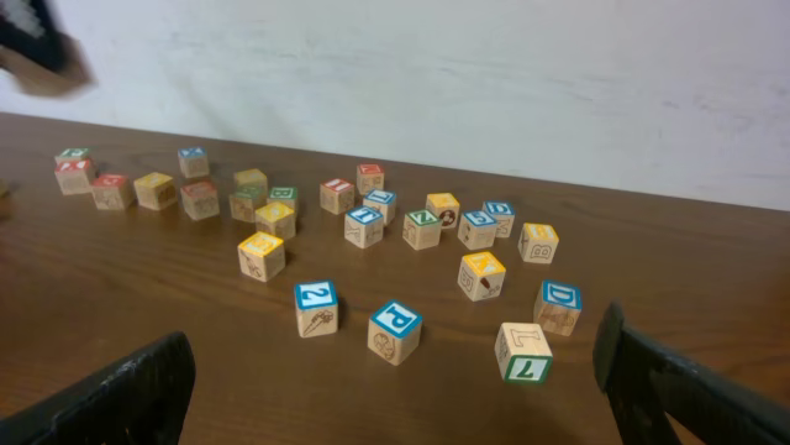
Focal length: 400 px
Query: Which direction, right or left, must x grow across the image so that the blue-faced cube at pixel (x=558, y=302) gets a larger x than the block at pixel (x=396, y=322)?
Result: right
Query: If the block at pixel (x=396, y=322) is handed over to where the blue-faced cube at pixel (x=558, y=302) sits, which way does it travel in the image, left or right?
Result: right
